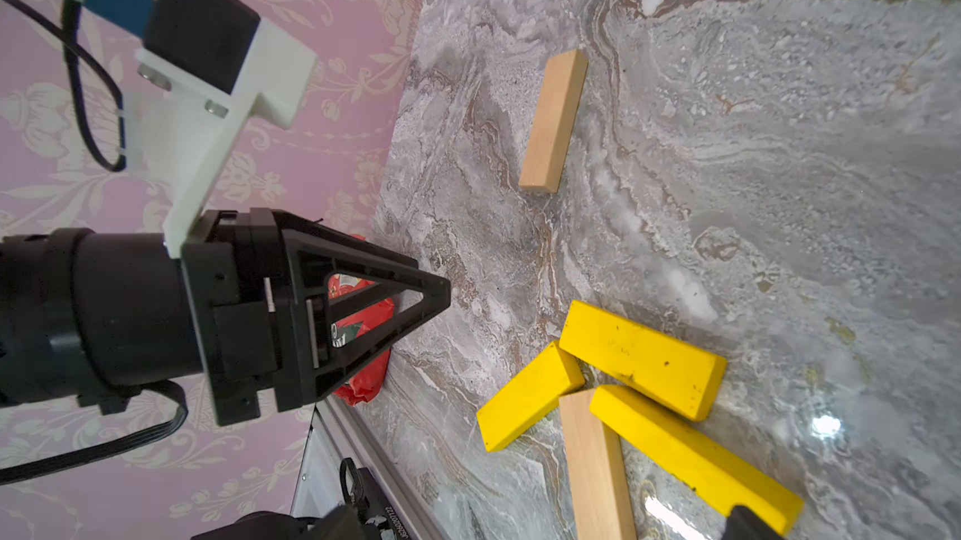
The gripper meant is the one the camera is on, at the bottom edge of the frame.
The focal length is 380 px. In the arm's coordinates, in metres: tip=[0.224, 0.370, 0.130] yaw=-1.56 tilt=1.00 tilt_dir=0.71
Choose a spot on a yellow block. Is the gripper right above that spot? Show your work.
Yellow block: pixel (724, 480)
Spot straight below the gripper: (687, 486)
Gap right in the picture ≈ 0.014 m
Gap up in the picture ≈ 0.004 m
Picture right, in the arm's axes = (cos(yaw), sin(yaw)) = (cos(-1.56), sin(-1.56)) = (0.011, -1.000)
Picture up, in the arm's axes = (-sin(yaw), cos(yaw)) = (1.000, 0.011)
Move = gap right × picture right + gap up × picture up = 0.014 × (0.011, -1.000) + 0.004 × (1.000, 0.011) = (0.004, -0.014) m
Goal = tip + move = (0.224, 0.370) + (0.004, -0.014) = (0.228, 0.356) m
Distance to move = √(0.004² + (-0.014)²) = 0.015 m
Lined up (within 0.02 m)? 0.015 < 0.02, so yes
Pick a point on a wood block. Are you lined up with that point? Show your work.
Wood block: pixel (549, 378)
Spot straight below the gripper: (687, 486)
Gap right in the picture ≈ -0.090 m
Gap up in the picture ≈ 0.046 m
Picture right, in the arm's axes = (cos(yaw), sin(yaw)) = (cos(-1.56), sin(-1.56)) = (0.011, -1.000)
Picture up, in the arm's axes = (-sin(yaw), cos(yaw)) = (1.000, 0.011)
Move = gap right × picture right + gap up × picture up = -0.090 × (0.011, -1.000) + 0.046 × (1.000, 0.011) = (0.045, 0.091) m
Goal = tip + move = (0.224, 0.370) + (0.045, 0.091) = (0.269, 0.461) m
Distance to move = √(0.045² + 0.091²) = 0.102 m
Lined up (within 0.02 m)? 0.102 ≥ 0.02, so no
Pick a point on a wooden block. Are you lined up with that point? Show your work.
Wooden block: pixel (563, 74)
Spot straight below the gripper: (687, 486)
Gap right in the picture ≈ -0.069 m
Gap up in the picture ≈ 0.240 m
Picture right, in the arm's axes = (cos(yaw), sin(yaw)) = (cos(-1.56), sin(-1.56)) = (0.011, -1.000)
Picture up, in the arm's axes = (-sin(yaw), cos(yaw)) = (1.000, 0.011)
Move = gap right × picture right + gap up × picture up = -0.069 × (0.011, -1.000) + 0.240 × (1.000, 0.011) = (0.239, 0.072) m
Goal = tip + move = (0.224, 0.370) + (0.239, 0.072) = (0.463, 0.442) m
Distance to move = √(0.239² + 0.072²) = 0.250 m
Lined up (within 0.02 m)? 0.250 ≥ 0.02, so no
